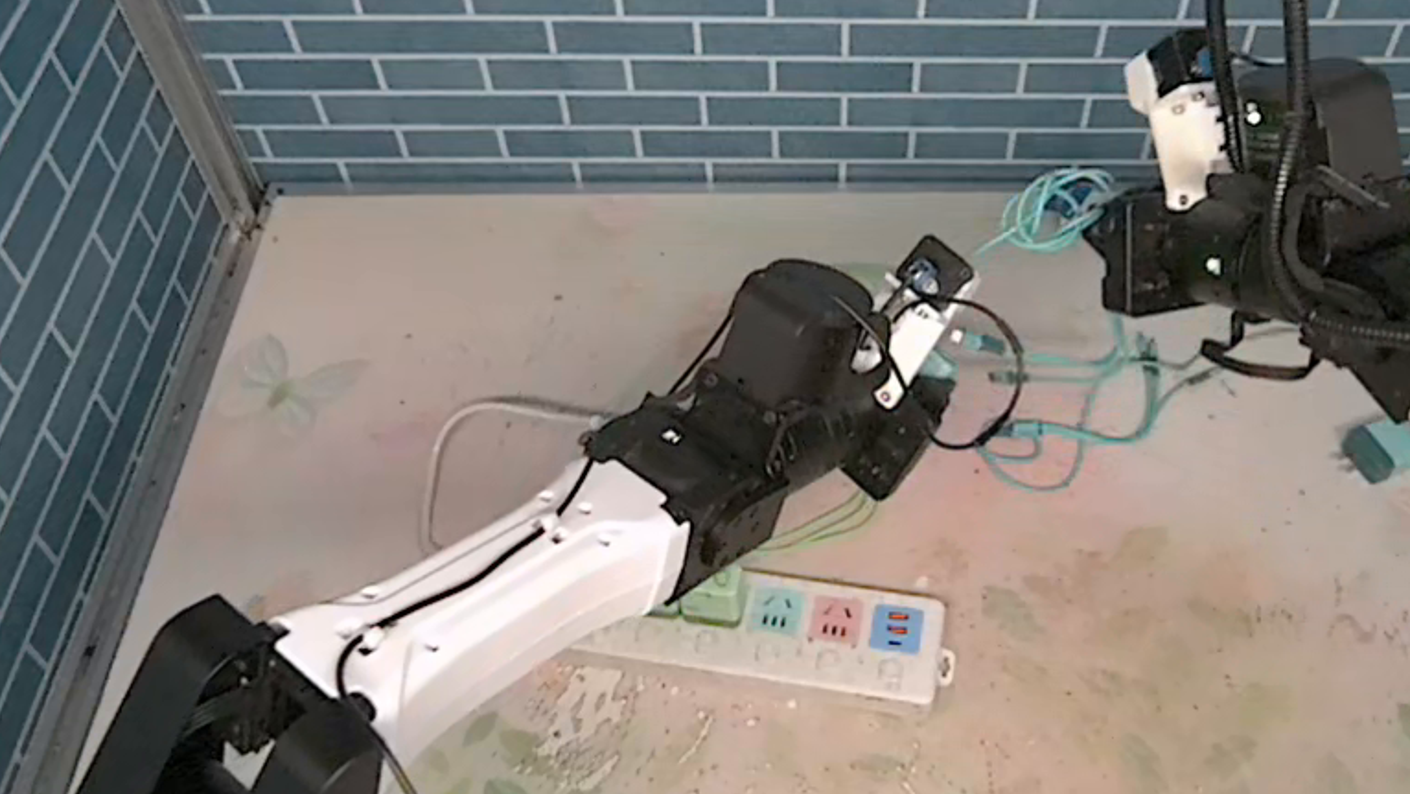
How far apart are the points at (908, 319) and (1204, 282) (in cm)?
15.7
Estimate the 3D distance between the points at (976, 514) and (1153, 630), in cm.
15.3
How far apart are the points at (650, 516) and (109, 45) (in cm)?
75.1
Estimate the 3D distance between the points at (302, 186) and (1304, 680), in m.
0.975
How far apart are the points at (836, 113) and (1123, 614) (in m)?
0.513
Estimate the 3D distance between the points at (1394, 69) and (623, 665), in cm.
81.9
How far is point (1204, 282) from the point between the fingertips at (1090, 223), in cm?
13.2
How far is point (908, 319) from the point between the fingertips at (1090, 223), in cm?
15.3
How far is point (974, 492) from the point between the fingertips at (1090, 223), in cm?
29.0
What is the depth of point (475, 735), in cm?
91.1
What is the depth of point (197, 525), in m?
1.029
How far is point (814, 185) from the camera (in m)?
1.277
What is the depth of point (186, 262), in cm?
119.7
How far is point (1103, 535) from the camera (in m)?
1.023
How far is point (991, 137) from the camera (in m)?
1.243
